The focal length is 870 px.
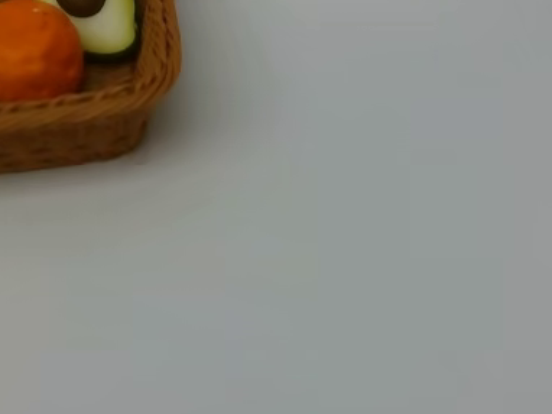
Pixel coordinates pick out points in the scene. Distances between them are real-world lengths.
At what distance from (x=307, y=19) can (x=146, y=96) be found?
0.633 feet

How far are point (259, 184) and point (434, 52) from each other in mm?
167

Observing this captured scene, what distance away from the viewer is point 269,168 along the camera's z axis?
537 millimetres

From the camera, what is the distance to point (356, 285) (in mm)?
470

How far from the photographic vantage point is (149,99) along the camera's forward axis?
493 millimetres

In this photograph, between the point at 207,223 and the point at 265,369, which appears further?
the point at 207,223

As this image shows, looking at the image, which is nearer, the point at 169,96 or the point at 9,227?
the point at 9,227

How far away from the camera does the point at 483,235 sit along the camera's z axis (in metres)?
0.491

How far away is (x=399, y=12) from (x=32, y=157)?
28.5cm

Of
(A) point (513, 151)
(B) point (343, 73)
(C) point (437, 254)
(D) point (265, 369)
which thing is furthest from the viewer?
(B) point (343, 73)

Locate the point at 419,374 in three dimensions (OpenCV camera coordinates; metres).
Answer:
(0.070, 0.082, 0.430)

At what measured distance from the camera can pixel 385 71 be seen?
595 millimetres

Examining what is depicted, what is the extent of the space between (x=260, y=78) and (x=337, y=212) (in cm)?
13.5

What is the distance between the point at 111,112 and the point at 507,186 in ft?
0.759

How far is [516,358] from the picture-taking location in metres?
0.435

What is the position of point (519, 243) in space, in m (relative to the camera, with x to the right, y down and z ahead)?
(0.132, 0.020, 0.485)

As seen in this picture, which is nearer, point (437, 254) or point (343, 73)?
point (437, 254)

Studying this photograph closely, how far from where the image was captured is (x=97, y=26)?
0.563 m

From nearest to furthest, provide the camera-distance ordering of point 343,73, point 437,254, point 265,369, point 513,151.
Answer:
point 265,369 → point 437,254 → point 513,151 → point 343,73

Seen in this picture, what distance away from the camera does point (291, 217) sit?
508mm

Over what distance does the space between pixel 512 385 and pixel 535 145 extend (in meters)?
0.173

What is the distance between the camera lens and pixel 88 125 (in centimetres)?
49.6

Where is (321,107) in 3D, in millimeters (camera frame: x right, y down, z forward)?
(29, -64, 573)
